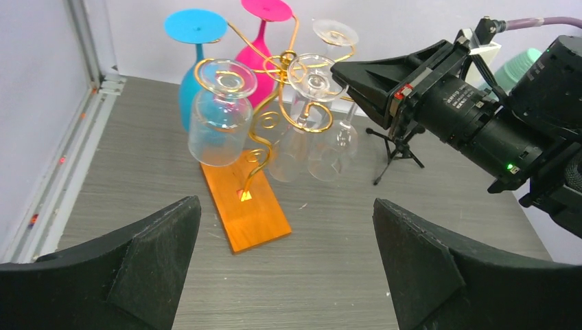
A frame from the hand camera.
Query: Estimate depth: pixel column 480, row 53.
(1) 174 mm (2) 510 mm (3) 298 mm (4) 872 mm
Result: 3
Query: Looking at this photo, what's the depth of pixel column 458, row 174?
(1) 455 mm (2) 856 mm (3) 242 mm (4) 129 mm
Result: 2
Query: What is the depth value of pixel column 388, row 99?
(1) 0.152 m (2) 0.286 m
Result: 2
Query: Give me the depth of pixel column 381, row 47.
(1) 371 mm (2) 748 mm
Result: 2
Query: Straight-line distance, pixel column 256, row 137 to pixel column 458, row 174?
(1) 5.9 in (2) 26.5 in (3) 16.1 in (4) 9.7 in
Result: 2
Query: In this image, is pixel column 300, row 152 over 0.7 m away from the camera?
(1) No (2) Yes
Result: 1
